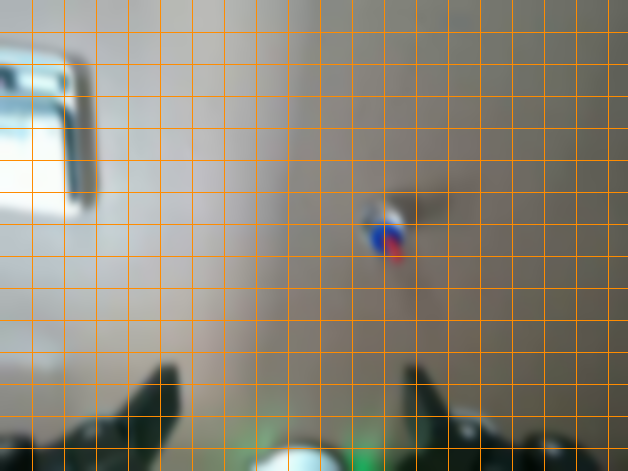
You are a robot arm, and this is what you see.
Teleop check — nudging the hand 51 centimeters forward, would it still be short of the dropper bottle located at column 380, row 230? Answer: Nope
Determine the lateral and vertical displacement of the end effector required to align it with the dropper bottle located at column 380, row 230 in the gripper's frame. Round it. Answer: 8 centimeters right, 3 centimeters up
